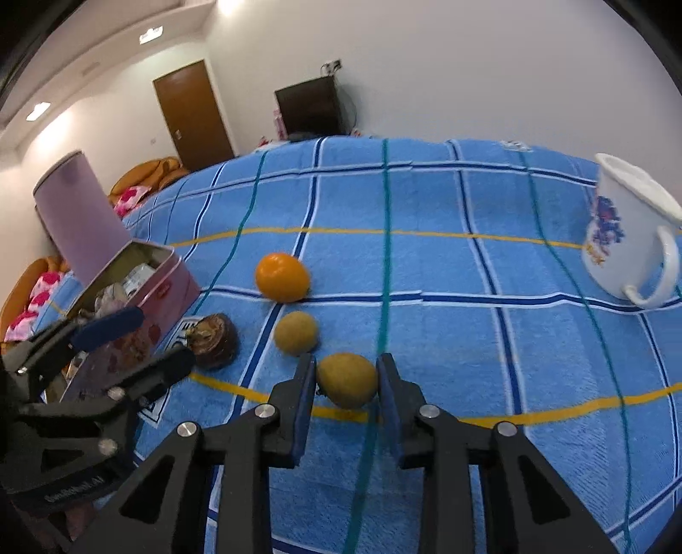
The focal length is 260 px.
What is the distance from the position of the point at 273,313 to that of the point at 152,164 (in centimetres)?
400.1

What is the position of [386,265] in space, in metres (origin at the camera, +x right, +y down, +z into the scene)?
(0.032, -0.021, 0.194)

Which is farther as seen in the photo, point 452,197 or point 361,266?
point 452,197

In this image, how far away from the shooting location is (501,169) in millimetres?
203

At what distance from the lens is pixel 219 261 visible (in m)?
0.242

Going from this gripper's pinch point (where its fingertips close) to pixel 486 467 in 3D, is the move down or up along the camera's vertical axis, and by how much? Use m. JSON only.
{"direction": "down", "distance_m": 0.017}

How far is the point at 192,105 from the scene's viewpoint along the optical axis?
2698 millimetres

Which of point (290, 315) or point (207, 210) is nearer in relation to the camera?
point (290, 315)

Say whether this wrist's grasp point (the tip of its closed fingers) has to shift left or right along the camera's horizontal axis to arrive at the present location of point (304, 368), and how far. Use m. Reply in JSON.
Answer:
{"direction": "left", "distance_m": 0.018}

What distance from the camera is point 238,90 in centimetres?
232.2

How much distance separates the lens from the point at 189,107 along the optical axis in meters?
2.681

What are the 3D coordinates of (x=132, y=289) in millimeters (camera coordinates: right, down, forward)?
(-263, -6, 247)

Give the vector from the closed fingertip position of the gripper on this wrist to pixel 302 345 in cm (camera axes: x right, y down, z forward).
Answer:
(-2.5, -0.7, 1.9)

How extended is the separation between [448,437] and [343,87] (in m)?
1.836

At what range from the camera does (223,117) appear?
3.146 metres

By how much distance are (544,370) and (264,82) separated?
9.497ft

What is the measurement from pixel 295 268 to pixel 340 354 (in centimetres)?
8.3

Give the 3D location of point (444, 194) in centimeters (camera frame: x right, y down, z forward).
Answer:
(9.5, -9.5, 22.5)

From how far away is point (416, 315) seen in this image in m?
0.158

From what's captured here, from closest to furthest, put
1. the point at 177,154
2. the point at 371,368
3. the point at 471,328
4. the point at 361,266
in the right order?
the point at 371,368, the point at 471,328, the point at 361,266, the point at 177,154

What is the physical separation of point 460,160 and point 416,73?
1.202m

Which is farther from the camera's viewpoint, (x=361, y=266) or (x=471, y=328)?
(x=361, y=266)

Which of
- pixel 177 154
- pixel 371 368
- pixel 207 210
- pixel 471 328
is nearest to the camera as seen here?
pixel 371 368

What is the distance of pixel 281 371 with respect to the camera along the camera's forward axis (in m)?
0.148

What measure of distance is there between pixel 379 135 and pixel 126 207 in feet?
10.216

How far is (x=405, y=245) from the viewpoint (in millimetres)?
207

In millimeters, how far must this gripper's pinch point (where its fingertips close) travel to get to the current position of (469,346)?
71
